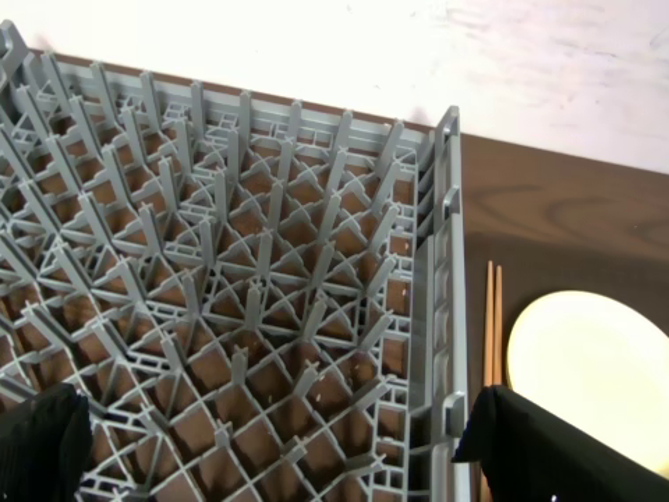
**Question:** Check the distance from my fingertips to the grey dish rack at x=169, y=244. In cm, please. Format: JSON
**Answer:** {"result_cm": 38}

